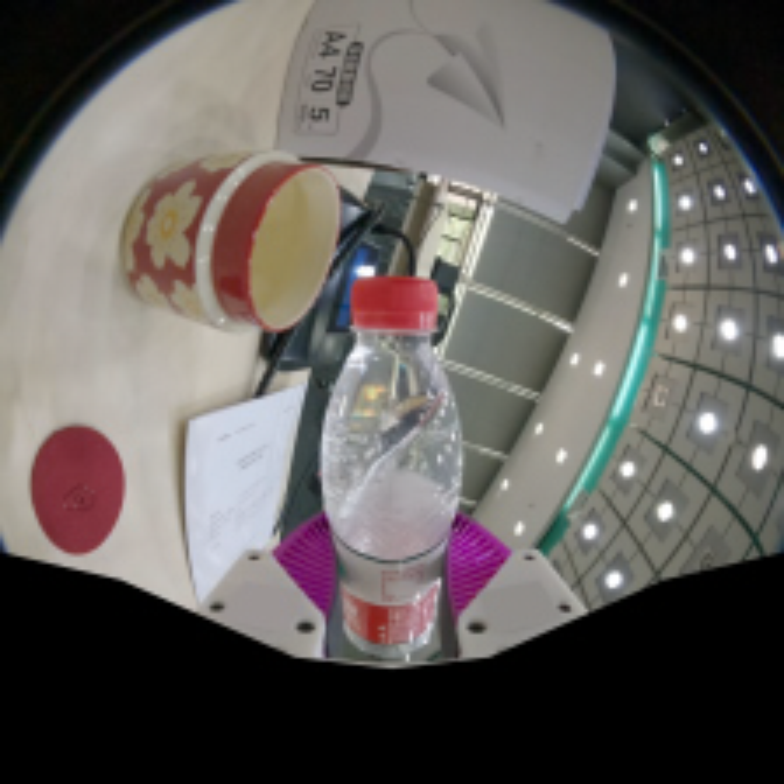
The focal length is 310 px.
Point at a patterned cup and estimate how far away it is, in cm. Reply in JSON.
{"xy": [246, 239], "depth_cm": 8.4}
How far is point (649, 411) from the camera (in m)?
2.049
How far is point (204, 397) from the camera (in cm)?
21.5
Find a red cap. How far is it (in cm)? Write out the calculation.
Pixel: (376, 302)
Endpoints: (393, 278), (393, 327)
Apparent size = 327 - 278 = 49 px
Physical size ≈ 1.5 cm
Distance = focal length × physical size / apparent size = 310 × 1.5 / 49 = 9.5 cm
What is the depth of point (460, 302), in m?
4.523
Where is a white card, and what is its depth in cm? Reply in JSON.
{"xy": [239, 456], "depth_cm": 28.3}
